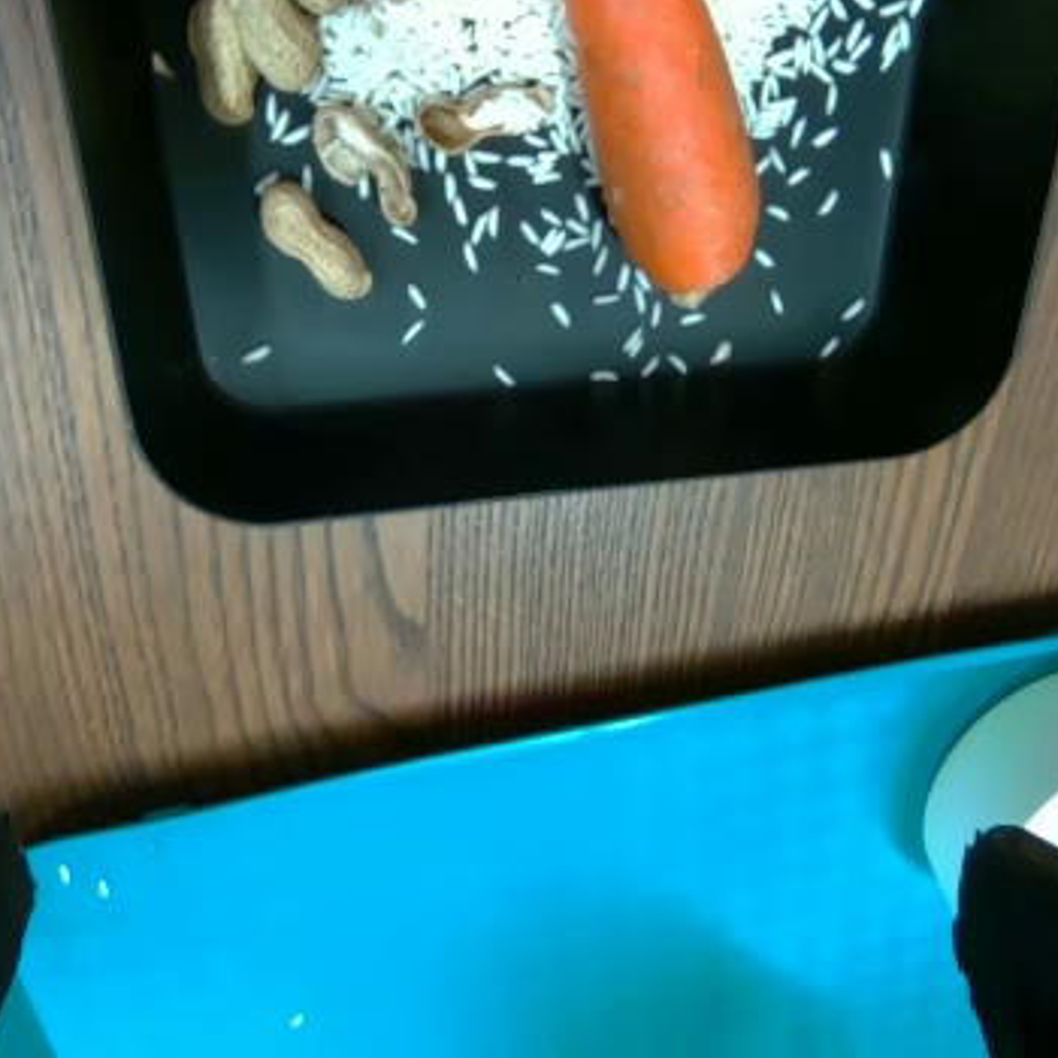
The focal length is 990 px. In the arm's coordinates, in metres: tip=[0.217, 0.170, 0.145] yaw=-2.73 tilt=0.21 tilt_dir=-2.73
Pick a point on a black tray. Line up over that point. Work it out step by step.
Black tray: pixel (382, 427)
Where the gripper would land: (357, 381)
Offset right in the picture ≈ 0.005 m
Offset up in the picture ≈ -0.010 m
Picture right, in the arm's axes = (cos(yaw), sin(yaw)) = (cos(-2.73), sin(-2.73)) = (-0.916, -0.400)
Picture up, in the arm's axes = (-sin(yaw), cos(yaw)) = (0.400, -0.916)
Move = offset right × picture right + offset up × picture up = 0.005 × (-0.916, -0.400) + (-0.010) × (0.400, -0.916) = (-0.009, 0.007) m
New position = tip + move = (0.217, 0.170) + (-0.009, 0.007) = (0.208, 0.177) m
Length of the move = √((-0.009)² + 0.007²) = 0.011 m
Lined up already (within 0.02 m)? 0.011 < 0.02, so yes
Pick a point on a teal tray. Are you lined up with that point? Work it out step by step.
Teal tray: pixel (636, 887)
Where the gripper would land: (357, 381)
Offset right in the picture ≈ 0.081 m
Offset up in the picture ≈ -0.178 m
Picture right, in the arm's axes = (cos(yaw), sin(yaw)) = (cos(-2.73), sin(-2.73)) = (-0.916, -0.400)
Picture up, in the arm's axes = (-sin(yaw), cos(yaw)) = (0.400, -0.916)
Move = offset right × picture right + offset up × picture up = 0.081 × (-0.916, -0.400) + (-0.178) × (0.400, -0.916) = (-0.145, 0.131) m
New position = tip + move = (0.217, 0.170) + (-0.145, 0.131) = (0.072, 0.301) m
Length of the move = √((-0.145)² + 0.131²) = 0.195 m
Lined up (within 0.02 m)? 0.195 ≥ 0.02, so no
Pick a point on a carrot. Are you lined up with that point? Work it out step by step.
Carrot: pixel (663, 104)
Where the gripper would land: (357, 381)
Offset right in the picture ≈ 0.058 m
Offset up in the picture ≈ 0.061 m
Picture right, in the arm's axes = (cos(yaw), sin(yaw)) = (cos(-2.73), sin(-2.73)) = (-0.916, -0.400)
Picture up, in the arm's axes = (-sin(yaw), cos(yaw)) = (0.400, -0.916)
Move = offset right × picture right + offset up × picture up = 0.058 × (-0.916, -0.400) + 0.061 × (0.400, -0.916) = (-0.029, -0.079) m
New position = tip + move = (0.217, 0.170) + (-0.029, -0.079) = (0.188, 0.091) m
Length of the move = √((-0.029)² + (-0.079)²) = 0.084 m
Lined up (within 0.02 m)? 0.084 ≥ 0.02, so no
